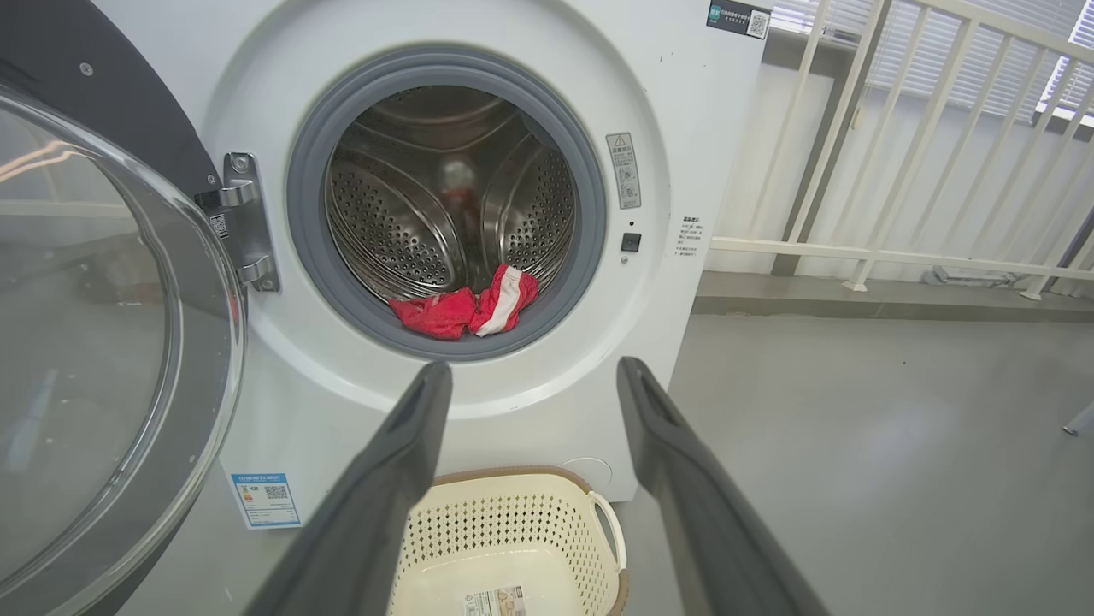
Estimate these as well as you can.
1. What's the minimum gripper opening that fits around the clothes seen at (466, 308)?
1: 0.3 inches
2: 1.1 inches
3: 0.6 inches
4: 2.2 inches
4
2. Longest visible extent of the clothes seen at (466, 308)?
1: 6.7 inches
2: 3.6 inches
2
